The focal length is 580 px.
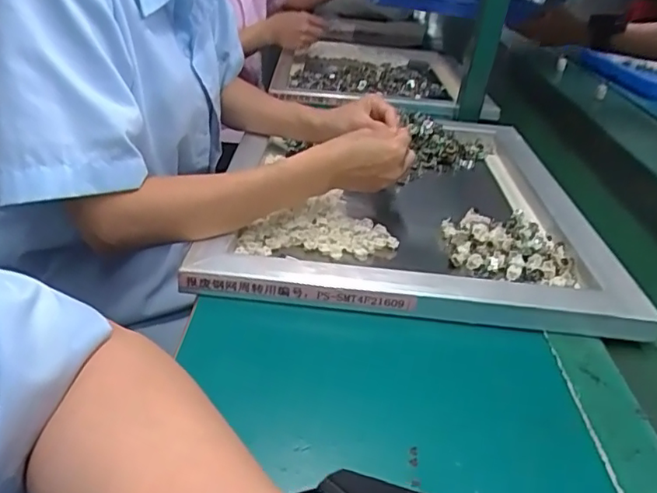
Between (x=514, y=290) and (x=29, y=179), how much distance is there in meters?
0.430

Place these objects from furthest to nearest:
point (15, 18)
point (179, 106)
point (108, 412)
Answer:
point (179, 106) → point (15, 18) → point (108, 412)

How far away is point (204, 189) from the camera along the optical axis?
53.6 cm

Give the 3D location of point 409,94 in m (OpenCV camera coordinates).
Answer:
(0.163, -0.308, 1.184)

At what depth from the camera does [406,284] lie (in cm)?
52.5

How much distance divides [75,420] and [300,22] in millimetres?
1321

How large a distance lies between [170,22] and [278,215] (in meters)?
0.252

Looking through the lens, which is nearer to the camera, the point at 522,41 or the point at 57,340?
the point at 57,340

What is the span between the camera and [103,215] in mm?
505

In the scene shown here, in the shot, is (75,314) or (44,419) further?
(75,314)

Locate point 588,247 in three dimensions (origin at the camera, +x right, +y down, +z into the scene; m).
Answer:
(0.265, 0.001, 0.610)

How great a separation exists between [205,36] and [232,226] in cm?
27.9

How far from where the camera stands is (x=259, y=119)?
0.811 metres

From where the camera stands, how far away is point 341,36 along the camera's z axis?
187.3 cm

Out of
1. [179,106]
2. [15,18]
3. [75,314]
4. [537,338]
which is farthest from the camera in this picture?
[179,106]

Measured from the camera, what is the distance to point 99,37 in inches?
19.74

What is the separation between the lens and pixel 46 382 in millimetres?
262

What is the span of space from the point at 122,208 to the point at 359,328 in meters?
0.241

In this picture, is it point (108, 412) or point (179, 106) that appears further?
point (179, 106)

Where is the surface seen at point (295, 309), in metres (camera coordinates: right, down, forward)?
(-0.030, 0.057, 0.522)

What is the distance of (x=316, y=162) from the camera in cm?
58.3

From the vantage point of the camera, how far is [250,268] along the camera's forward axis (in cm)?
51.5

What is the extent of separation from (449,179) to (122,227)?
500 millimetres
